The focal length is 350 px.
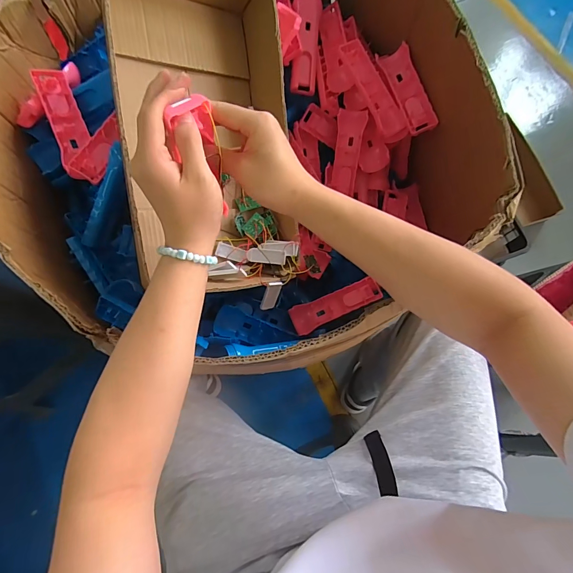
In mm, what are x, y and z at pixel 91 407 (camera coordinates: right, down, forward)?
(-164, 102, 293)

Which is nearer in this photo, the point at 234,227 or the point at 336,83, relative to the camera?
the point at 234,227

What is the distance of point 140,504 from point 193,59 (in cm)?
55.8

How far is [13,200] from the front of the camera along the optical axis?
1.484 ft

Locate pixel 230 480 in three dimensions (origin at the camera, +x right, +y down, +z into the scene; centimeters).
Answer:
(-7.5, 25.6, 46.0)

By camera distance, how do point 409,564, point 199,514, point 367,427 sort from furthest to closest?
point 367,427 > point 199,514 > point 409,564

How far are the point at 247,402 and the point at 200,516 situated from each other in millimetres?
755

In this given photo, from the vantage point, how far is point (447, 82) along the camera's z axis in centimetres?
51.4

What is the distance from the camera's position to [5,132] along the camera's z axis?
18.45 inches

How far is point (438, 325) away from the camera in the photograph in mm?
334

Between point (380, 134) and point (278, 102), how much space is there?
7.13 inches

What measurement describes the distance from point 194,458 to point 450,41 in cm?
68.9

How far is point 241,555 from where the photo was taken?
0.417m

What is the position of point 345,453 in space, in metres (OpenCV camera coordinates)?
(0.087, 0.249, 0.518)

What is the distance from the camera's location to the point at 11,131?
483 millimetres

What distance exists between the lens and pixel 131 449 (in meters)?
0.284

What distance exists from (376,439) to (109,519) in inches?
14.37

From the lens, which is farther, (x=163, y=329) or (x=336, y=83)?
(x=336, y=83)

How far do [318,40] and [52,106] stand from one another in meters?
0.443

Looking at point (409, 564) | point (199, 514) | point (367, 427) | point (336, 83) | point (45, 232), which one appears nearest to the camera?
point (409, 564)

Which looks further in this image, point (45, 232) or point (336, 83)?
point (336, 83)

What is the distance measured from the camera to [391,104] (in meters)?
0.579

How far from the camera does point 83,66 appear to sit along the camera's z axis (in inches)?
22.83
